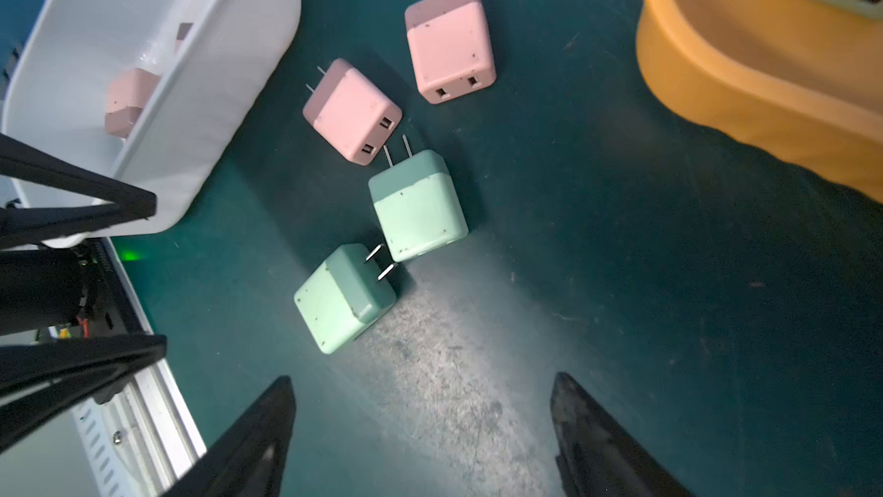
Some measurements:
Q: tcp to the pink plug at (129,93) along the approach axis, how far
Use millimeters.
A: 209 millimeters ahead.
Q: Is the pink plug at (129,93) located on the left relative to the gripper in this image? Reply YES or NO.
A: YES
